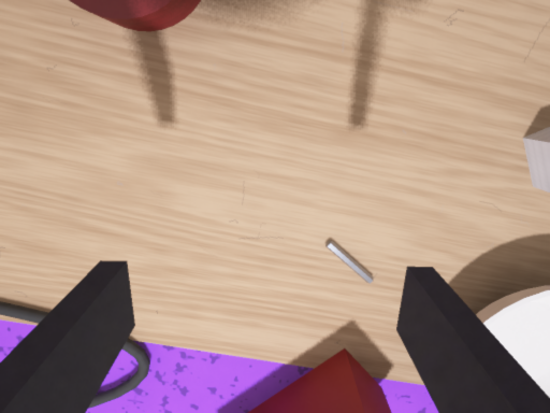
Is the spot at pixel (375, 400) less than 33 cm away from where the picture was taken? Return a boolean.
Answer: True
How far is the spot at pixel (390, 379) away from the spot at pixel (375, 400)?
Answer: Roughly 0.032 m
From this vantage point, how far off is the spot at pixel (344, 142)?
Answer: Roughly 0.168 m
